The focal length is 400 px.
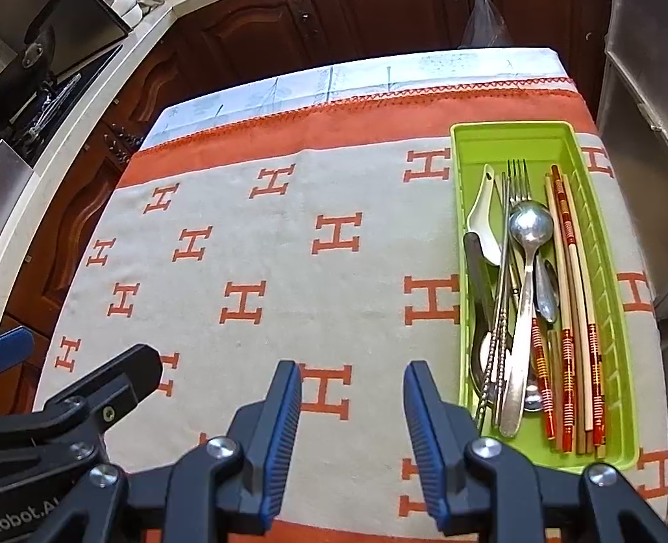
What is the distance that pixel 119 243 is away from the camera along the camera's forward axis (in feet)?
1.583

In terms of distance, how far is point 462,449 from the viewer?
0.262ft

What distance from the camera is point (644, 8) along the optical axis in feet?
1.579

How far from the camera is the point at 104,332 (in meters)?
0.410

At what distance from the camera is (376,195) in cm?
38.5

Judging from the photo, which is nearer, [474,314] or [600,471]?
[600,471]

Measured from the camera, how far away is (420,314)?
0.310 meters

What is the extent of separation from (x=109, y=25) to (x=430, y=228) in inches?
37.89

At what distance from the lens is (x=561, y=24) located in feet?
2.418

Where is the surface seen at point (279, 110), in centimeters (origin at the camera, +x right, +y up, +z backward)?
(-7.8, 22.4, -51.9)

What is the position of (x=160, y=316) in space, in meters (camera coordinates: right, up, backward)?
(-0.185, -0.048, -0.393)

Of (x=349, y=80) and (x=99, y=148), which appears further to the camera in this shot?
(x=99, y=148)

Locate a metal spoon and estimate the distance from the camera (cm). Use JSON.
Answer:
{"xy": [528, 238], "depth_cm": 29.2}

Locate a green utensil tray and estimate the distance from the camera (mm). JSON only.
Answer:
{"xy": [511, 140], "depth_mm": 336}

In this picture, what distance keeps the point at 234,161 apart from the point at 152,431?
334 millimetres

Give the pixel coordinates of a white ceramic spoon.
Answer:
[485,225]

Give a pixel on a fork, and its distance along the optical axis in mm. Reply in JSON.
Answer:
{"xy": [517, 185], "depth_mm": 332}

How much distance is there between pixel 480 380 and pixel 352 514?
0.132m

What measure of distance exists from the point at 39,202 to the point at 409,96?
56.8cm

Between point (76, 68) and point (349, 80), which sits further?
point (76, 68)

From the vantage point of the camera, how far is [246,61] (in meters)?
0.948
